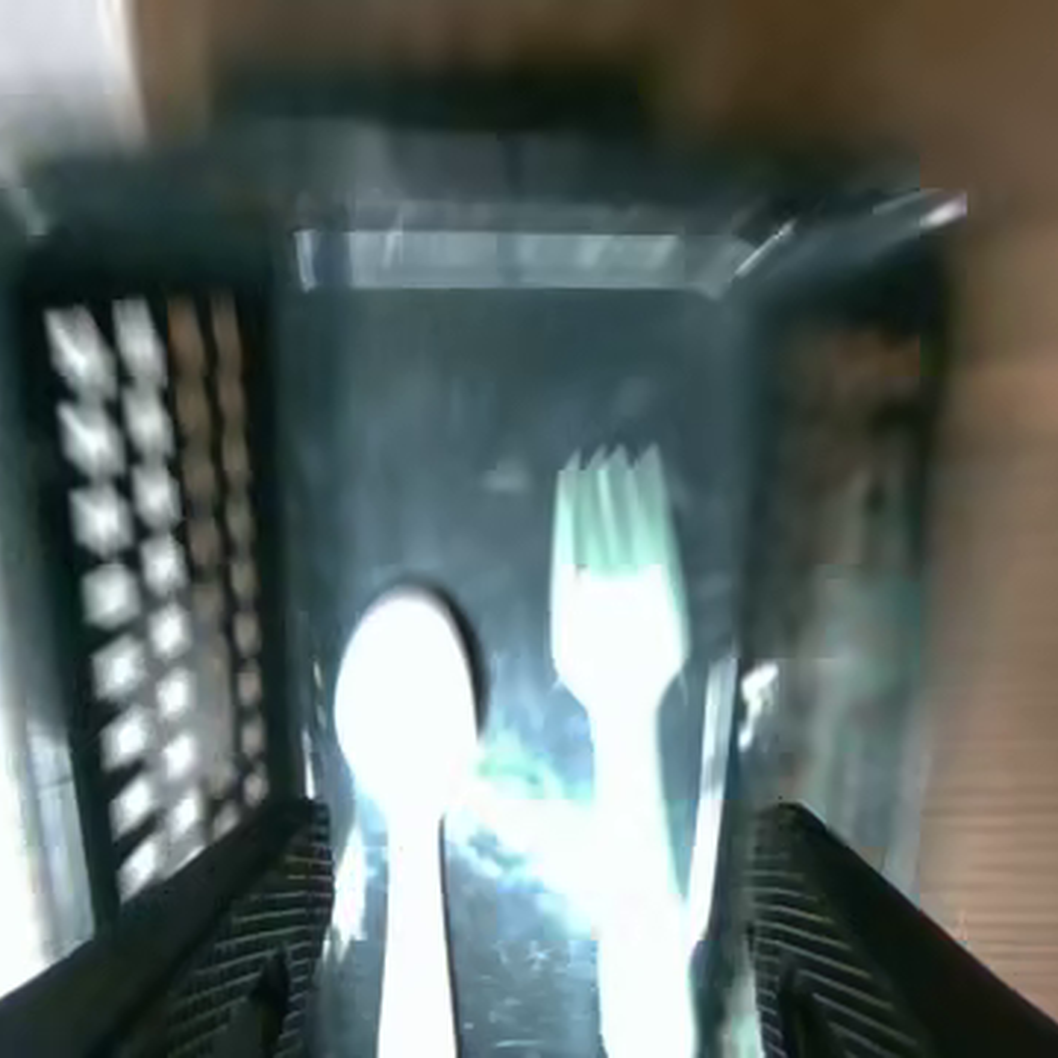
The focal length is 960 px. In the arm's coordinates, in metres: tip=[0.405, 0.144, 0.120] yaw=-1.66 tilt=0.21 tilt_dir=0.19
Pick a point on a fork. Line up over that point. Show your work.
Fork: at (618, 606)
Where the gripper would land: (571, 551)
Error right in the image ≈ 0.011 m
Error up in the image ≈ -0.013 m
Image right, in the arm's axes = (cos(yaw), sin(yaw)) = (cos(-1.66), sin(-1.66)) = (-0.089, -0.996)
Image up, in the arm's axes = (-sin(yaw), cos(yaw)) = (0.996, -0.089)
Move = error right * image right + error up * image up = 0.011 * (-0.089, -0.996) + (-0.013) * (0.996, -0.089) = (-0.014, -0.010) m
Goal = tip + move = (0.405, 0.144) + (-0.014, -0.010) = (0.391, 0.134) m
Length of the move = sqrt((-0.014)^2 + (-0.010)^2) = 0.017 m
Lined up before moving (within 0.02 m)? 0.017 < 0.02, so yes
